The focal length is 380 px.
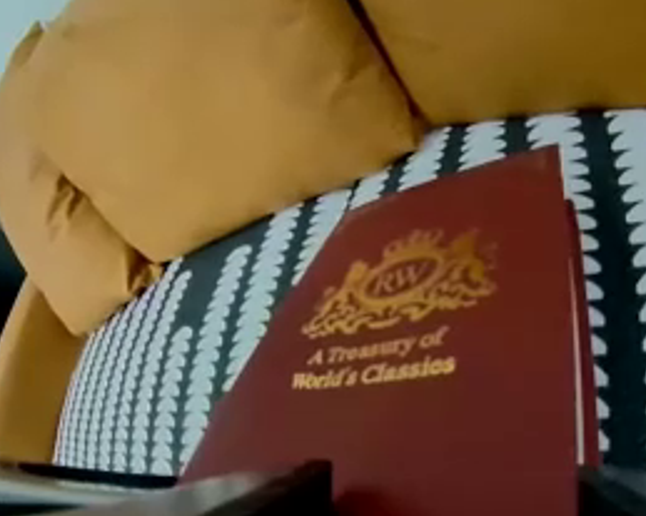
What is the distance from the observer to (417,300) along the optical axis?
12.6 cm

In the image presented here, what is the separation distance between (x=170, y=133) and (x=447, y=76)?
0.923 ft

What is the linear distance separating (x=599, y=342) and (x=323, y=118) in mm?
296

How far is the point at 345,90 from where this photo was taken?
325 millimetres

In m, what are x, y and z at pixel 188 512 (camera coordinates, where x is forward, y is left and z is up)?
(0.062, 0.027, -0.044)

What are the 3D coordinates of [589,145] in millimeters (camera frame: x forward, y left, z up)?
(221, -186, 86)

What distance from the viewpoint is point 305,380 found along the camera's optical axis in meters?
0.136

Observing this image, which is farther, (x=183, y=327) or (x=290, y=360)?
(x=183, y=327)

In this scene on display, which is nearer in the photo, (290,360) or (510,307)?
(510,307)

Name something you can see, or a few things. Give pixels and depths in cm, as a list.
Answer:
- cover (432, 454): 9.1 cm

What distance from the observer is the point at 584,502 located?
0.055m

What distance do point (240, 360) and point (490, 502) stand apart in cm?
32.3

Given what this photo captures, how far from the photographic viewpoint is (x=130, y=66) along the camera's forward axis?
35.7 centimetres

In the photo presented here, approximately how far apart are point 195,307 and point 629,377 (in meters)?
0.459

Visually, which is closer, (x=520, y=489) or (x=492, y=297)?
(x=520, y=489)

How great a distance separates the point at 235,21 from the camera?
11.79 inches

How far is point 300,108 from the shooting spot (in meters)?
0.344

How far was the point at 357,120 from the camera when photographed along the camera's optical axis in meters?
0.345
